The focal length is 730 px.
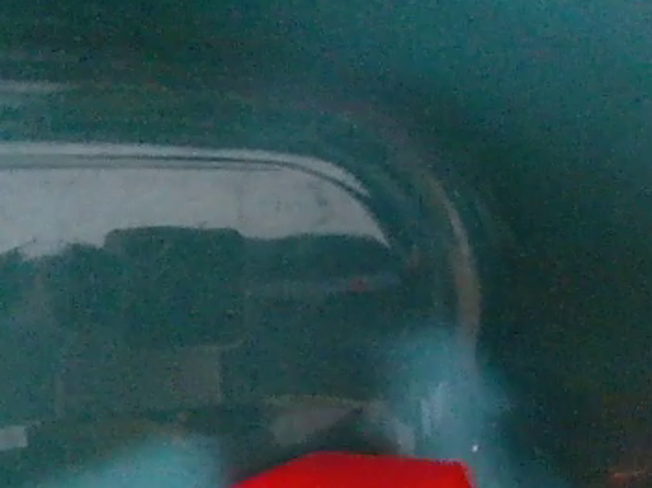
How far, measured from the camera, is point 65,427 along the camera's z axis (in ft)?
0.37

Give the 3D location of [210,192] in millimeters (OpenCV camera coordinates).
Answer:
(-18, -8, 119)

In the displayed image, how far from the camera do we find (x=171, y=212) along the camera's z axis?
118 millimetres

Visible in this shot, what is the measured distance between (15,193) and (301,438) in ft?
0.19

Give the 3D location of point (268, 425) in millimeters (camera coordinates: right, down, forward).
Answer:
(-9, 30, 119)

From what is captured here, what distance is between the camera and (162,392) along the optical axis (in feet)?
0.38

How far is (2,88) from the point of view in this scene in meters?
0.11

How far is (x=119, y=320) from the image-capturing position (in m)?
0.11

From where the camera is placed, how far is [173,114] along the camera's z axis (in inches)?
4.59

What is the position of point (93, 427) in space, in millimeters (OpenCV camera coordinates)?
(-35, 28, 114)

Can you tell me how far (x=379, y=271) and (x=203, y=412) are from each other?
0.122 ft

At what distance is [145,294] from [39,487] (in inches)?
1.30

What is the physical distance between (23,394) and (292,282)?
43 mm

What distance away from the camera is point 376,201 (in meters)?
0.12

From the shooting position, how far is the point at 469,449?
0.12 m

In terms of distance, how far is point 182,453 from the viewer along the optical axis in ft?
0.38

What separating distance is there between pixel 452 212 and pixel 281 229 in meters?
0.03
